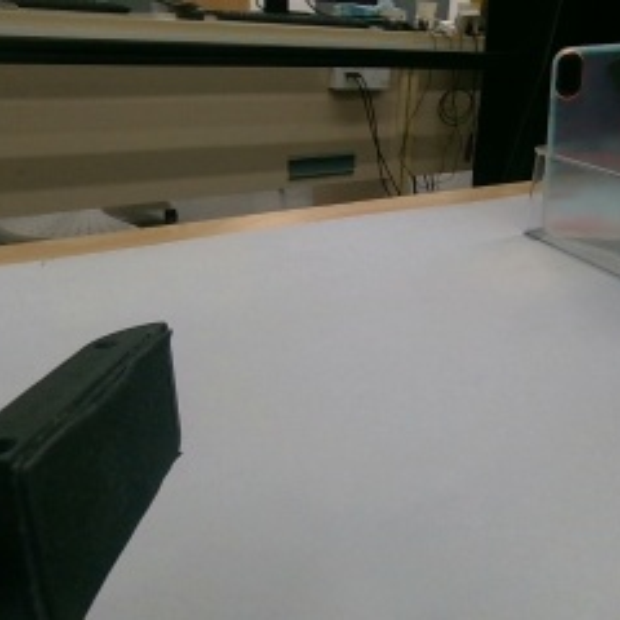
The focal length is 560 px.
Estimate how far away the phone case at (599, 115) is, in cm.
41.6
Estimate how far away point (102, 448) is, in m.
0.07
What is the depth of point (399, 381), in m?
0.28
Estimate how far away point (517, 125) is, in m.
1.46
